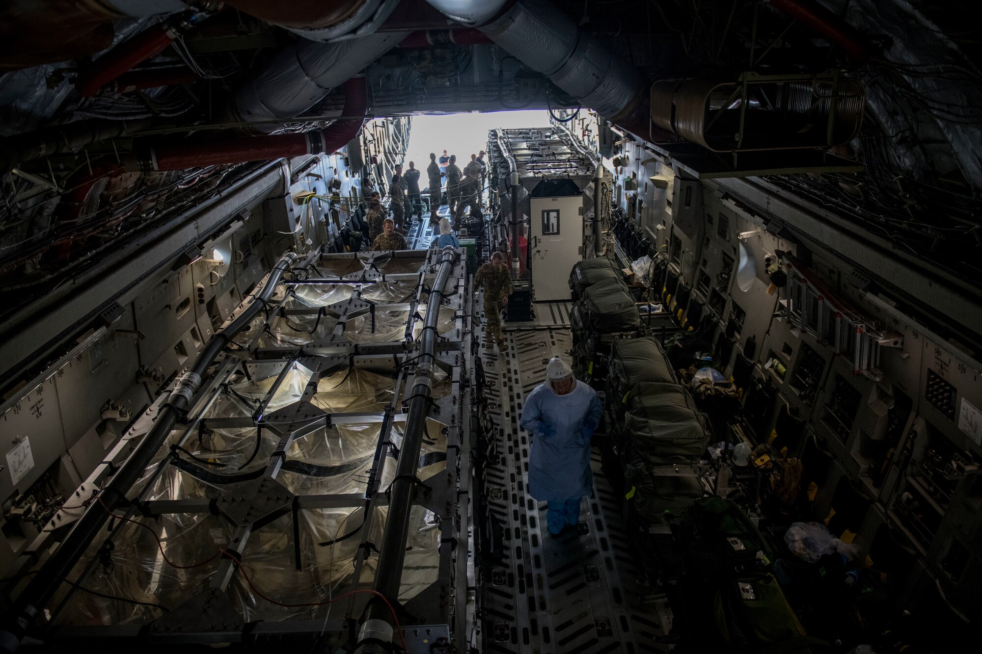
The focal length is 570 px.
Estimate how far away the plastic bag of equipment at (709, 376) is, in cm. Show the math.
Edge pixels: (691, 386), (725, 379)
True span ≈ 39.0 cm
Span in the image = √((725 - 691)² + (386 - 379)²) = 35 px
Distance = focal length × true span / span in the image = 570 × 39.0 / 35 = 635.1 cm
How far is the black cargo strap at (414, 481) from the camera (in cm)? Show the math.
Edge pixels: (384, 491), (431, 487)
True span ≈ 26.8 cm
Span in the image = √((431 - 384)² + (491 - 487)²) = 47 px
Distance = focal length × true span / span in the image = 570 × 26.8 / 47 = 325.0 cm
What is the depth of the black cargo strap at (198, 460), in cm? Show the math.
Edge pixels: (170, 446), (224, 467)
True span ≈ 38.3 cm
Span in the image = √((224 - 170)² + (467 - 446)²) = 58 px
Distance = focal length × true span / span in the image = 570 × 38.3 / 58 = 376.4 cm
